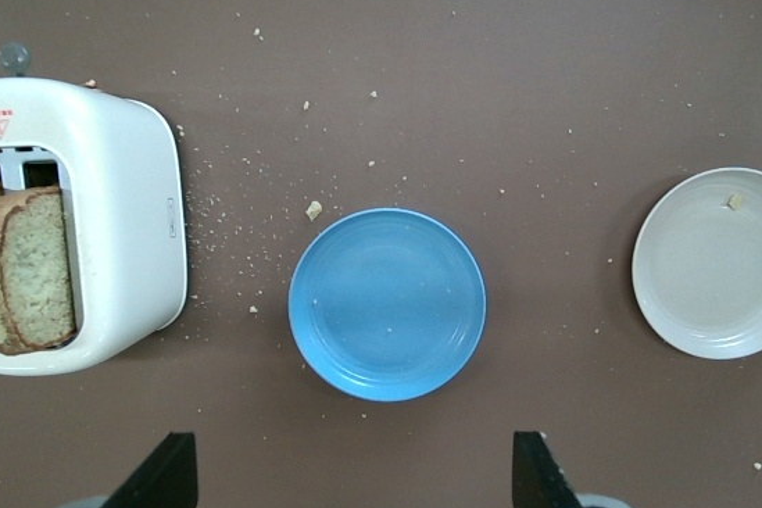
After the wrist spins the camera 360 degrees about its viewing axis, where does the white toaster appear, left or right? left
Which way, left or right, is the wrong direction to pan the camera to centre the white toaster? right
